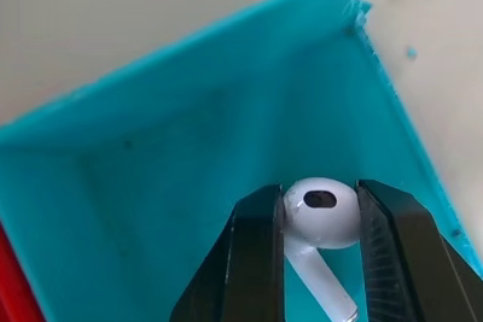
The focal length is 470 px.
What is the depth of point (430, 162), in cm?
11.2
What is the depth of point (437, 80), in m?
0.114
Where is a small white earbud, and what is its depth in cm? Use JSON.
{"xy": [321, 205], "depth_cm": 9.4}
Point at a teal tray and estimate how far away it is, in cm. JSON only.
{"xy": [115, 183], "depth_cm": 10.9}
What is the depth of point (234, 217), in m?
0.078
